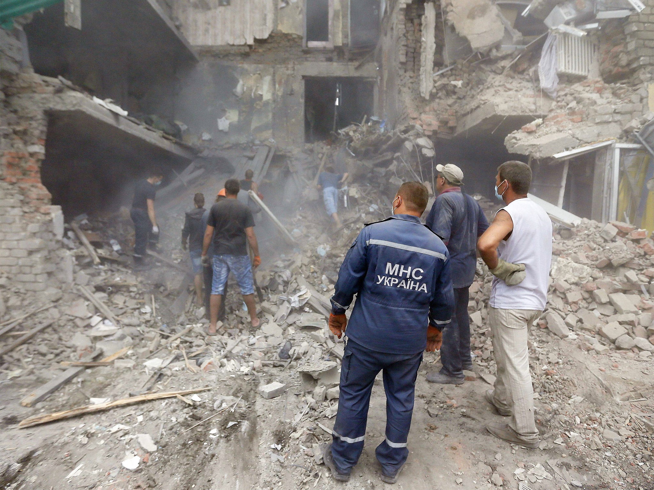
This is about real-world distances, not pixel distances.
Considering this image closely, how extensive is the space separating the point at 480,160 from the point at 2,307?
393 inches

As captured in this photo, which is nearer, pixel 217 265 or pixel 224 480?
pixel 224 480

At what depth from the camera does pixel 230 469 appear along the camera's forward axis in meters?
2.52

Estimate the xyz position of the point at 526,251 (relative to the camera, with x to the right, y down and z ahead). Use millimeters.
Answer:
(1374, 47, 2393)

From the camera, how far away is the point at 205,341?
4695 mm

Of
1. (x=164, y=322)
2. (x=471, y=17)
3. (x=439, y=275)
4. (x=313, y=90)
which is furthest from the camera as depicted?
(x=313, y=90)

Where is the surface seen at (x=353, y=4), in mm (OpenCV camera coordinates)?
(873, -7792, 11234)

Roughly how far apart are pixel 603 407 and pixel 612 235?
2.78 meters

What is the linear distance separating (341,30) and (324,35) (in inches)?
39.8

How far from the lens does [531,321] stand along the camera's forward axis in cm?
245

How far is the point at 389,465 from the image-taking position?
230 cm

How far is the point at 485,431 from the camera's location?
272 centimetres

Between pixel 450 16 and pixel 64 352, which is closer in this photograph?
pixel 64 352

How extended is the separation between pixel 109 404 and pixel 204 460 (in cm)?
125

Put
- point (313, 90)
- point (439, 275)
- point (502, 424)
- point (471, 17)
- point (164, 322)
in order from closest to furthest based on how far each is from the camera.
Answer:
1. point (439, 275)
2. point (502, 424)
3. point (164, 322)
4. point (471, 17)
5. point (313, 90)

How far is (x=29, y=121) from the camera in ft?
15.8

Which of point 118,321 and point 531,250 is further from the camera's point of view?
point 118,321

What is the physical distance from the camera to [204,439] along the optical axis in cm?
283

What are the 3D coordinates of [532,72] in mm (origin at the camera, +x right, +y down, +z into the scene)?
(4118, -3465, 6961)

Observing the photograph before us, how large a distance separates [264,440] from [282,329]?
7.35 ft

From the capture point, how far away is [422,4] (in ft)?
26.9

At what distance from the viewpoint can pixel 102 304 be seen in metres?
5.04

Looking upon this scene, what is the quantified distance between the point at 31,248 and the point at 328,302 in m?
4.23
